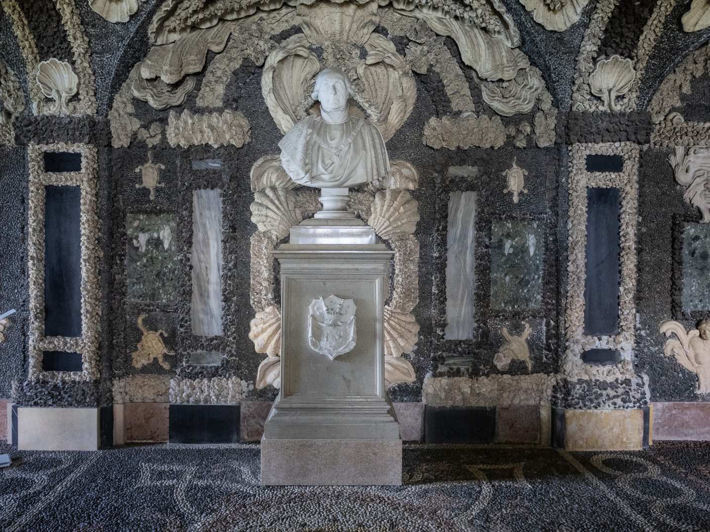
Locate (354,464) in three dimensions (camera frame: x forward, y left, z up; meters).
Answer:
(2.38, 0.00, -0.96)

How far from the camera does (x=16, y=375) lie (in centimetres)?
313

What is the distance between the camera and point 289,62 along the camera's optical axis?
10.1 feet

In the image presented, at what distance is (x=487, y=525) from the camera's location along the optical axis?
6.81 feet

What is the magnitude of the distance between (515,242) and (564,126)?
76cm

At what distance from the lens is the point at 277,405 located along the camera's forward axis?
241 cm

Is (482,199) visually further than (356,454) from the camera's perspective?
Yes

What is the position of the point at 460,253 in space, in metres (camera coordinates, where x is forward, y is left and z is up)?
(3.13, -0.67, 0.08)

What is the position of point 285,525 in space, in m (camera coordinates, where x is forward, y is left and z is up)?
(2.05, 0.29, -1.08)

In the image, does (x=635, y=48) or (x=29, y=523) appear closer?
(x=29, y=523)

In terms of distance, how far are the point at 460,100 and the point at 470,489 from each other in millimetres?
2244

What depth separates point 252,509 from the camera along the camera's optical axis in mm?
2174

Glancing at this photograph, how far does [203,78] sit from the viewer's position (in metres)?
3.07

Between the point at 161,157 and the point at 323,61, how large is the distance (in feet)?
3.89

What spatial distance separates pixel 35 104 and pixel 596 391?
3.77 metres

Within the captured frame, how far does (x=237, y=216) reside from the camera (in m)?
3.12

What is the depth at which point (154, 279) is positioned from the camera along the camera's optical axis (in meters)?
3.11

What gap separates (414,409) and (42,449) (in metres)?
2.24

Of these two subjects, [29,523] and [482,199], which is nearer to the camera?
[29,523]

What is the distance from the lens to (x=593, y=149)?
300 centimetres

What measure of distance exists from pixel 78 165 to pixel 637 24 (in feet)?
11.2
